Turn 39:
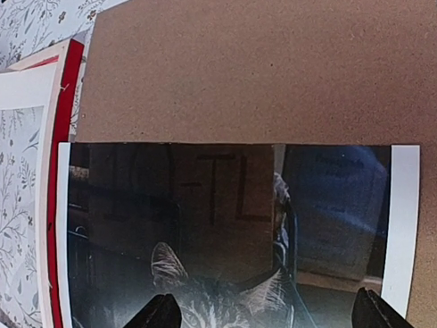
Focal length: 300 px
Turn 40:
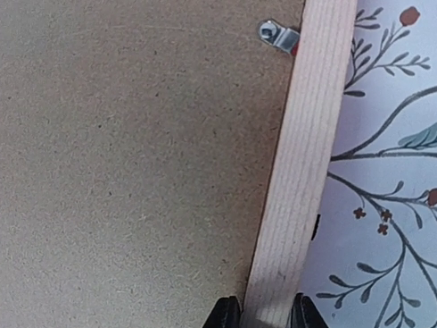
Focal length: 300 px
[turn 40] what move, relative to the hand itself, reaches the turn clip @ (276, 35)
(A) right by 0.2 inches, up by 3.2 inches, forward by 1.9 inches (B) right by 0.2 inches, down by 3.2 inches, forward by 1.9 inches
A

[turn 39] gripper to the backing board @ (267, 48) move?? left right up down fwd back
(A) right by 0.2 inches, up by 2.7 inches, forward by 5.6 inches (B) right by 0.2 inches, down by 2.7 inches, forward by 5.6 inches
A

